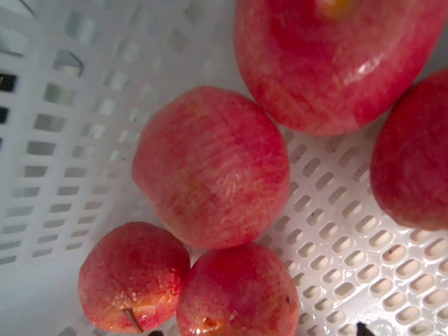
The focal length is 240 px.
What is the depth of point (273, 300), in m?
0.105
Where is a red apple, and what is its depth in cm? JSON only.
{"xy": [335, 39], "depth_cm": 6.3}
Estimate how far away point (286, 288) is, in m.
0.112
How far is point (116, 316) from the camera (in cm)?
11.8
